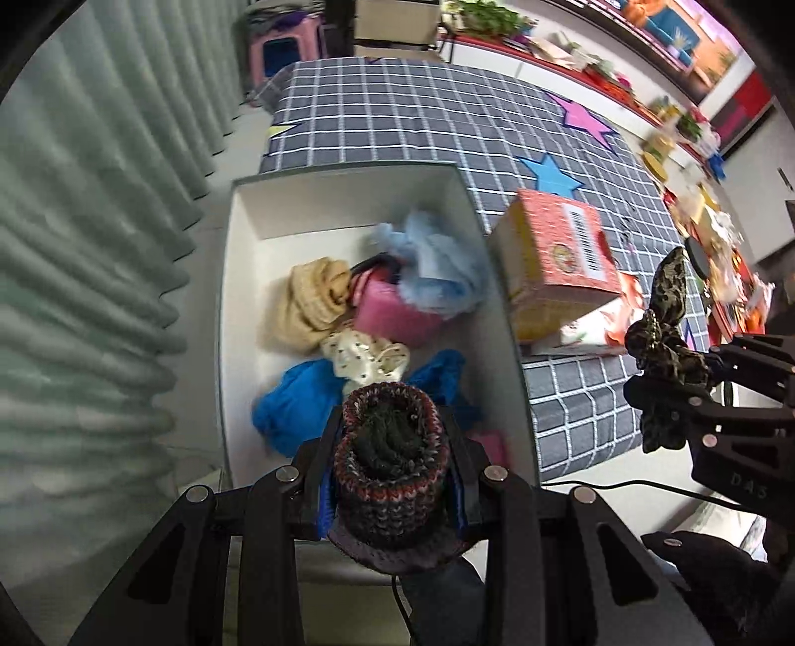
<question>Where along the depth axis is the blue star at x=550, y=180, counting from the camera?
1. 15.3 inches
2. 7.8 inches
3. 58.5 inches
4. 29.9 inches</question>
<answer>1</answer>
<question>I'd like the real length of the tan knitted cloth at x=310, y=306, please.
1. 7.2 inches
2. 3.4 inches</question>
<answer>2</answer>
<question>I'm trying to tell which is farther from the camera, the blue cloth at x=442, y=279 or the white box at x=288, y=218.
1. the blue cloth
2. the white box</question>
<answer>2</answer>
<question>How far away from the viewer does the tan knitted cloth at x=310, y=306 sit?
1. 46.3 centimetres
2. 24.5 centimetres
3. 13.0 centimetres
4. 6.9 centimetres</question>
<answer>2</answer>
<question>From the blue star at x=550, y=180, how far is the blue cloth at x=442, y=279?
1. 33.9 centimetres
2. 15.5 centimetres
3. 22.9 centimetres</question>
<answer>1</answer>
